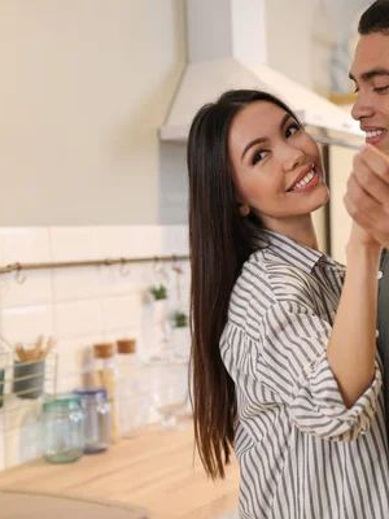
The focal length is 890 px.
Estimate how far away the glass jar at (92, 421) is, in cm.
239.8
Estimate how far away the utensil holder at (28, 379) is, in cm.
222.3
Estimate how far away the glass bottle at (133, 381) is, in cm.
261.5
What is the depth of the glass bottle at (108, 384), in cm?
248.8
